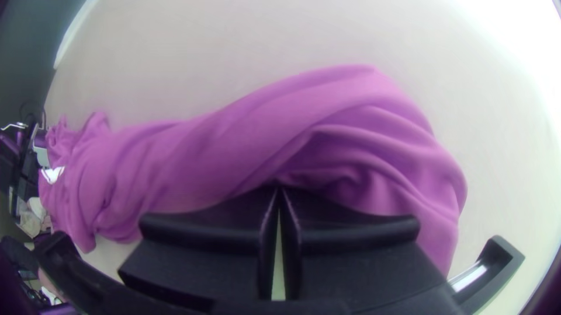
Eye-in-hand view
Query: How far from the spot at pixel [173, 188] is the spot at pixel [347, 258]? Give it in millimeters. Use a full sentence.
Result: The estimated distance from the spot at pixel [173, 188] to the spot at pixel [347, 258] is 119 mm.
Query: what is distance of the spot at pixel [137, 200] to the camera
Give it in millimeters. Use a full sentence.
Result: In this image, the depth of the spot at pixel [137, 200] is roughly 122 mm.
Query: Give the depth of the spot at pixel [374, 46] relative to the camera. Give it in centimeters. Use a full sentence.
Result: The distance between the lens and the spot at pixel [374, 46] is 11.7 cm.
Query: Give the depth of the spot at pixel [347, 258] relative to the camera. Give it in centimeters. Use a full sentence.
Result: The spot at pixel [347, 258] lies at roughly 3.6 cm from the camera.
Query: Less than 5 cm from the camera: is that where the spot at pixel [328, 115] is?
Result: no
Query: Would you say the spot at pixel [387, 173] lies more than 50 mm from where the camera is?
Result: yes
